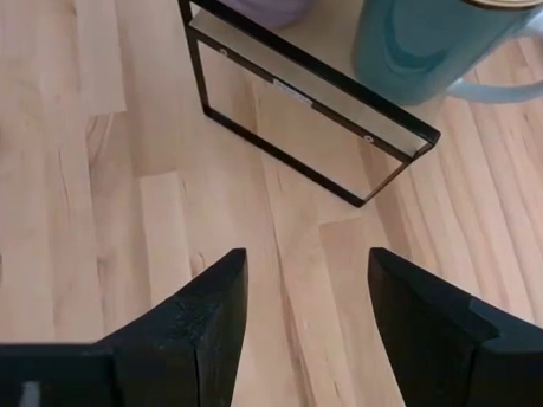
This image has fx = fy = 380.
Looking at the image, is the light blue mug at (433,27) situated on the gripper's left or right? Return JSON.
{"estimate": "right"}
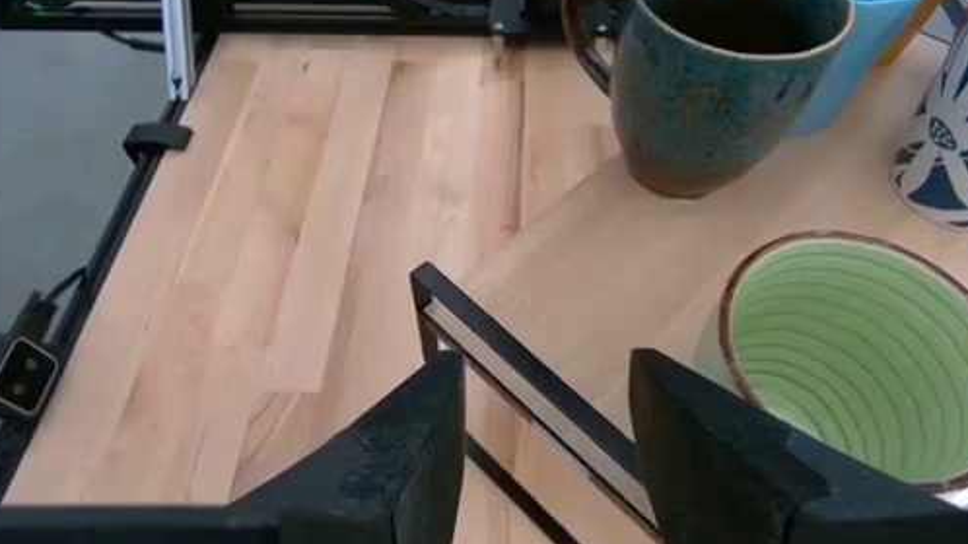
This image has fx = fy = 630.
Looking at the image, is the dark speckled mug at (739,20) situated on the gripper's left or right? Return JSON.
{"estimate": "right"}
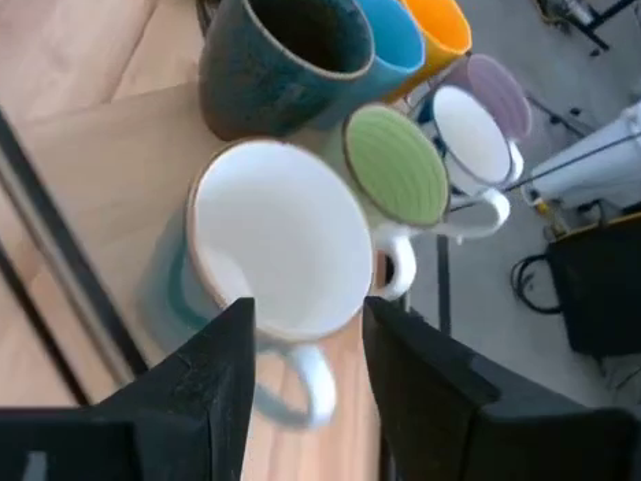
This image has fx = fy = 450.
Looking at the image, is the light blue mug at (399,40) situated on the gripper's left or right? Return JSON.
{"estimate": "right"}
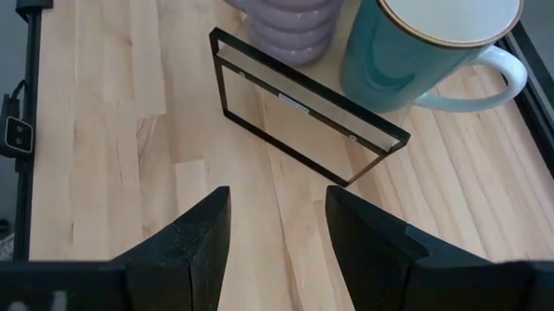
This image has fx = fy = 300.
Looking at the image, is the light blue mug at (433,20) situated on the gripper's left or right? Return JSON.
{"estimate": "right"}
